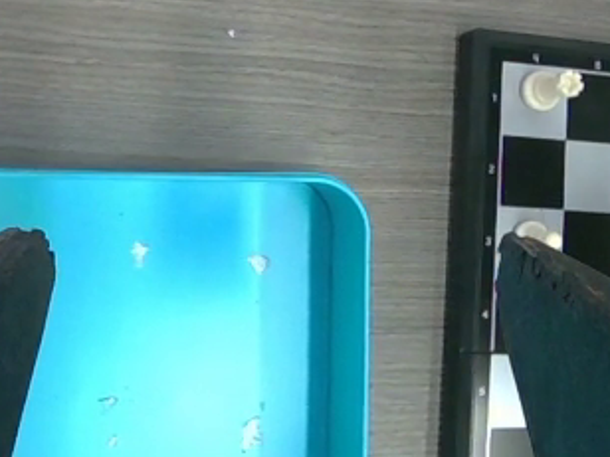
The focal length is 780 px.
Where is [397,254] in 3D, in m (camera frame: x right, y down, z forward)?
(0.041, 0.011, 0.349)

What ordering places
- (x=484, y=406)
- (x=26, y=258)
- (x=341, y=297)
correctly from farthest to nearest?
(x=484, y=406), (x=341, y=297), (x=26, y=258)

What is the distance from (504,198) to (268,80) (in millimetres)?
115

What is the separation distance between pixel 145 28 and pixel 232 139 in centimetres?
5.9

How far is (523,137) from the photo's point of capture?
13.55 inches

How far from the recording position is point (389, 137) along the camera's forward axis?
346 millimetres

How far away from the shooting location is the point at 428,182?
351 millimetres

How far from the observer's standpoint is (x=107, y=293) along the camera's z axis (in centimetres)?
31.8

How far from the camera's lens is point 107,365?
0.32m

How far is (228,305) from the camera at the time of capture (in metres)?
0.33

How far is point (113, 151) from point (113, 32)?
4.9cm

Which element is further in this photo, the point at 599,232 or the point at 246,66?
the point at 599,232

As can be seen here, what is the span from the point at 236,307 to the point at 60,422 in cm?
8.3

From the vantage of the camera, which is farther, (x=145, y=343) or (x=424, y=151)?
(x=424, y=151)

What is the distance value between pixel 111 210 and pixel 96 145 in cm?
2.8

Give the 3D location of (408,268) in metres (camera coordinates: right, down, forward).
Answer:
(0.046, 0.017, 0.351)

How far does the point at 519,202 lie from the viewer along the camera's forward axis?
0.34m

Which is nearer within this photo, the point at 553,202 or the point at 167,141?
the point at 167,141

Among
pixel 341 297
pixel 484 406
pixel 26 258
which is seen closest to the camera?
pixel 26 258

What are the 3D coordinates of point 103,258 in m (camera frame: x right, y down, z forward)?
(-0.082, 0.012, 0.317)

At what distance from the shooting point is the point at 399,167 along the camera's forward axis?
1.140ft

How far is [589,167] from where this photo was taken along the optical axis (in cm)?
35.3

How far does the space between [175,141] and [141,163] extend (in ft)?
0.05
